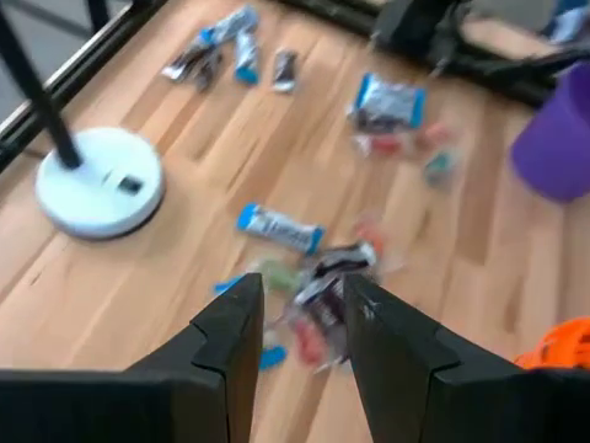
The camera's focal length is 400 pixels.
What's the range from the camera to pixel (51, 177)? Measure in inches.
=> 15.5 in from the camera.
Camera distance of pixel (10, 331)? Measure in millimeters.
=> I'd estimate 350 mm.
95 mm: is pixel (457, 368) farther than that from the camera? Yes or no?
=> No
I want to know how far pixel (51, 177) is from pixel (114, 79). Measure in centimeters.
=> Just about 18.2 cm.
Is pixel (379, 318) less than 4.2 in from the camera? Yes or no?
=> Yes
